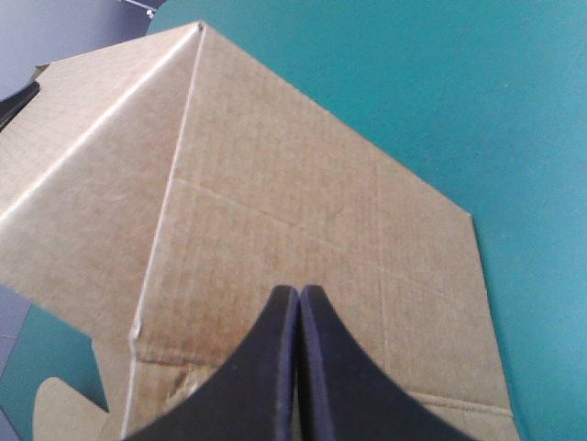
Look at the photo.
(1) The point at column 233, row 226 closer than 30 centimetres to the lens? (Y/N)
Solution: Y
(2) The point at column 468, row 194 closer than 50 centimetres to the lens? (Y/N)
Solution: Y
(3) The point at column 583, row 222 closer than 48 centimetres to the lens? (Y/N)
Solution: Y
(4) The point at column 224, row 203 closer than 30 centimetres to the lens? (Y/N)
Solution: Y
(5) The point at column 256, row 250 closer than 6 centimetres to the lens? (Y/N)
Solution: N
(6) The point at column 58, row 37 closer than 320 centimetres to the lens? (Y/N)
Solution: Y
